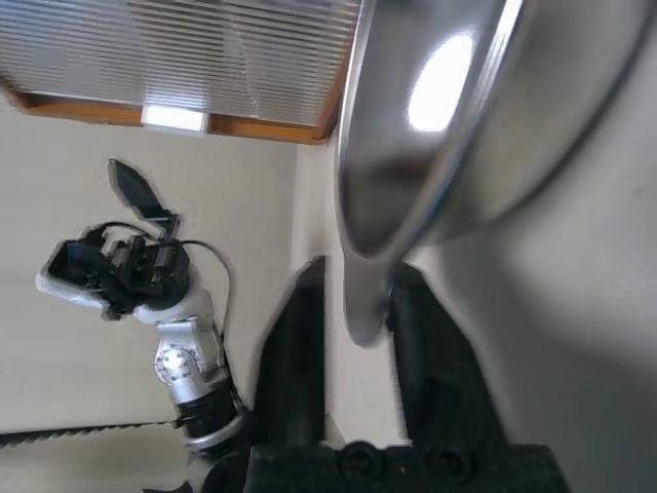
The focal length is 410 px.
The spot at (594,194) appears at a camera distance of 10.8 cm.
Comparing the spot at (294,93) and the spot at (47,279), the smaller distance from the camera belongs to the spot at (47,279).
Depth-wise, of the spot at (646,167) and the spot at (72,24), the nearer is the spot at (646,167).
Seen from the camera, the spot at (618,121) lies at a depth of 10.3 cm.
